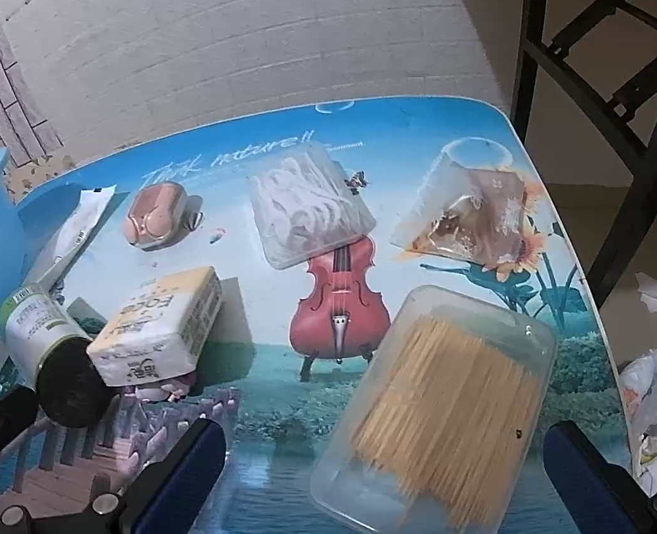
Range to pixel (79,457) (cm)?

15.3 centimeters, roughly.

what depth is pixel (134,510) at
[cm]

It's about 6.3 centimeters away.

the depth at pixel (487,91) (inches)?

I'd estimate 27.9 inches.

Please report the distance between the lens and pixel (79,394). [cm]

Roughly 15.1 centimeters from the viewpoint.

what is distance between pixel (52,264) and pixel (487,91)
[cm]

Best guess: 80.1 centimeters.

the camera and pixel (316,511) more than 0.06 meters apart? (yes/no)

yes

